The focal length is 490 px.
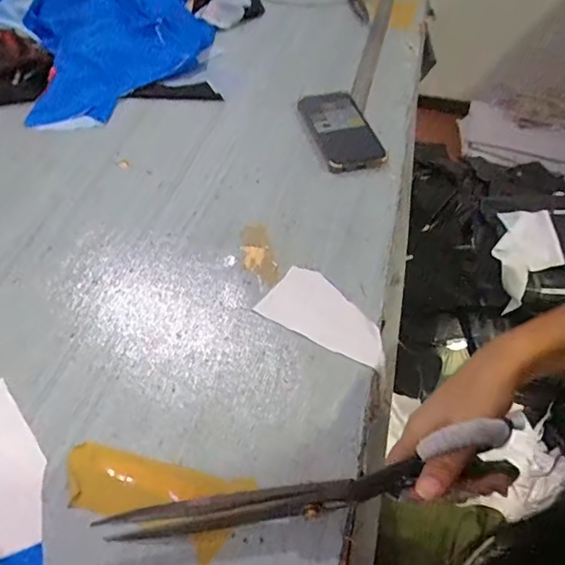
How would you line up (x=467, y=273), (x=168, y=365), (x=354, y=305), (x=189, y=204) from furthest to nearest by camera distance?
(x=467, y=273), (x=189, y=204), (x=354, y=305), (x=168, y=365)

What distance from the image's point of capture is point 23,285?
49.4 centimetres

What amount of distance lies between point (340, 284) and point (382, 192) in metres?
0.164

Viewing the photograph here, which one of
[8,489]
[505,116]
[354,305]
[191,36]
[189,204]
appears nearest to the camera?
[8,489]

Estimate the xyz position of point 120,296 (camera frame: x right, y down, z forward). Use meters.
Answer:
(-0.162, 0.014, 0.493)

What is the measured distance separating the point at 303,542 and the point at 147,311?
0.251 m

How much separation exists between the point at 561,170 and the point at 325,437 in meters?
1.580

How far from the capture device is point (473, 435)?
0.303m

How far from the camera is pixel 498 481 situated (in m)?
0.356

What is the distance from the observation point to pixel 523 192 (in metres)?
1.116

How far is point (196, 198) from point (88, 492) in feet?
1.149

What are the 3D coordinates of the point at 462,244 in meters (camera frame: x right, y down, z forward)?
(0.367, -0.078, 1.008)

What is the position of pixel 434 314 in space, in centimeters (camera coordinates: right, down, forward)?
(31.1, 6.5, 100.7)

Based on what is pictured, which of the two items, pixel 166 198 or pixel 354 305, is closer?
pixel 354 305

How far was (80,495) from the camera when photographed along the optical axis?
368 millimetres

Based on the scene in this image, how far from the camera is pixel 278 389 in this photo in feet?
1.434

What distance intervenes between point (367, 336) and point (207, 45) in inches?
25.06

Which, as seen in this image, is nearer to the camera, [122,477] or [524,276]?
[122,477]

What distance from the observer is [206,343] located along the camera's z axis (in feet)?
1.524

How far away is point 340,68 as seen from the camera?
95.2cm

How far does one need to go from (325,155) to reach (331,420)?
387 millimetres

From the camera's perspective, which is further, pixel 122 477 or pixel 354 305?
pixel 354 305

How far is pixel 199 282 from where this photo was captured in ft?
1.686
